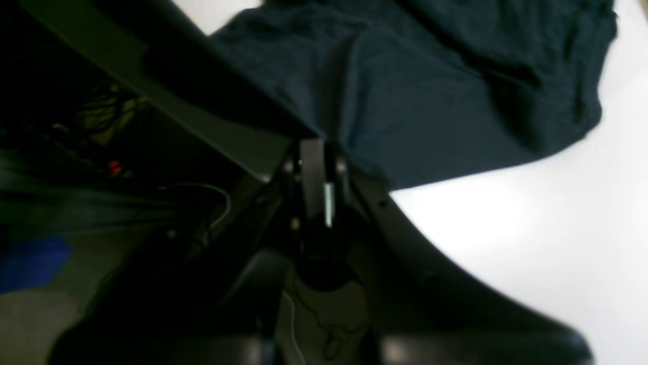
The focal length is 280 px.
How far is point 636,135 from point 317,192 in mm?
362

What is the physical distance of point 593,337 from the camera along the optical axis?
0.776 ft

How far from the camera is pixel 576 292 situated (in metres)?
0.236

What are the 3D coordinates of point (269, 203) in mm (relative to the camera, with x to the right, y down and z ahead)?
(-16, 6, 82)

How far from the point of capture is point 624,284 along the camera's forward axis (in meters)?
0.251

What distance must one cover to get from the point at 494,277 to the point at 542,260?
51 mm

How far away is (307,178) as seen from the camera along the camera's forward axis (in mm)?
103

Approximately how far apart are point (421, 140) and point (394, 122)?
0.083ft

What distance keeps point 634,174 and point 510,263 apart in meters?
0.177

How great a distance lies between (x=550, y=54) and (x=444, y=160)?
0.521ft

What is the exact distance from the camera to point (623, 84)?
0.900 ft

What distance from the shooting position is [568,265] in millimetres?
236

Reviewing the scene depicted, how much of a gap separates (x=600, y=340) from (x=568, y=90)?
0.224 meters

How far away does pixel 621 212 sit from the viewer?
0.258 meters

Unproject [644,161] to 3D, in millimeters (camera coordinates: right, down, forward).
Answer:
(322, -22, 273)

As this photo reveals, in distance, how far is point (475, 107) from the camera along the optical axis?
0.221 m

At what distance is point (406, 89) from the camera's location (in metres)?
0.214

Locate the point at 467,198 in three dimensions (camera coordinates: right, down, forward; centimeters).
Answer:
(11.1, 1.2, 21.6)
